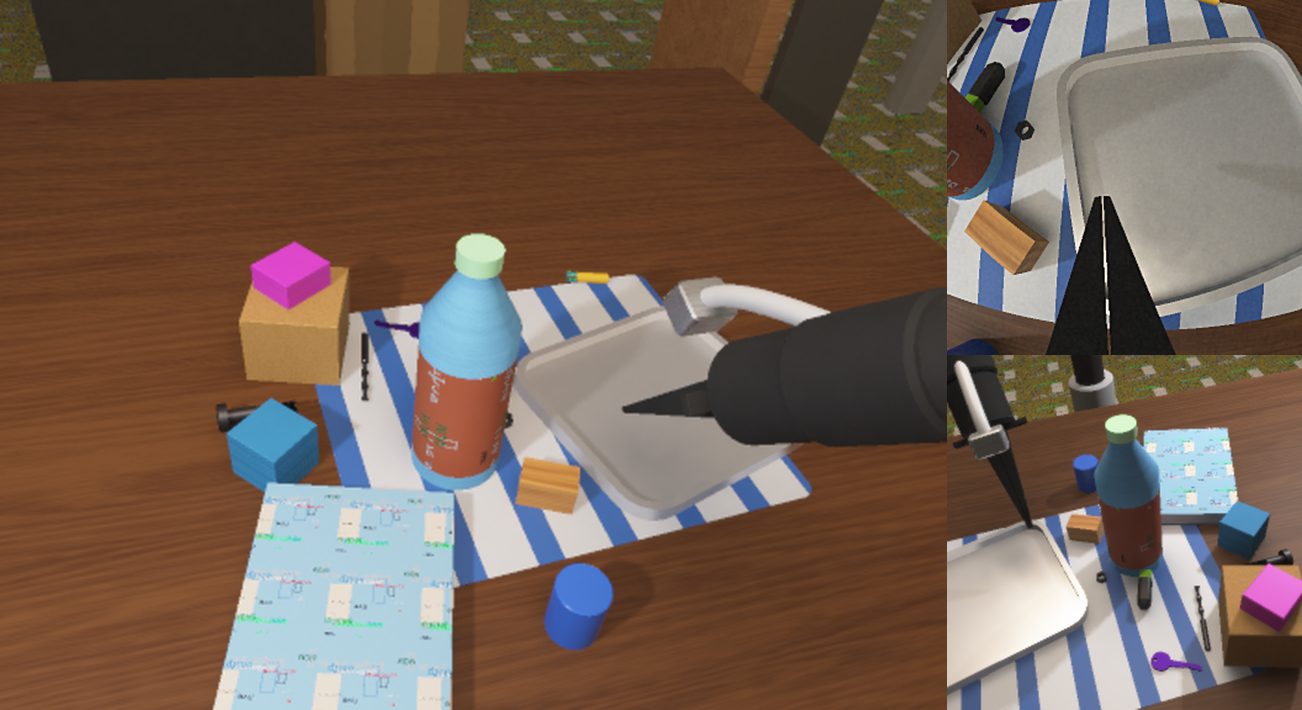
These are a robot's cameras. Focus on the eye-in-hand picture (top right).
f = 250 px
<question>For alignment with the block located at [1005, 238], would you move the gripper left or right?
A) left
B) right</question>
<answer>A)</answer>
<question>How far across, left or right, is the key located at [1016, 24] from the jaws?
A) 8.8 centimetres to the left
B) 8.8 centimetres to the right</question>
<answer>A)</answer>
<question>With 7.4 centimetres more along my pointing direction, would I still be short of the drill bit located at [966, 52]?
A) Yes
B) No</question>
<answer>A)</answer>
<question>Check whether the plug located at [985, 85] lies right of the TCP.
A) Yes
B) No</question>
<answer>B)</answer>
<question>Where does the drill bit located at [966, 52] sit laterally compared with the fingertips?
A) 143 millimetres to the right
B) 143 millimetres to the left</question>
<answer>B)</answer>
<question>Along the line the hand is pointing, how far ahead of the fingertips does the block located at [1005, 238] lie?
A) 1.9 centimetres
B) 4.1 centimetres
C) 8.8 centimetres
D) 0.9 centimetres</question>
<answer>A)</answer>
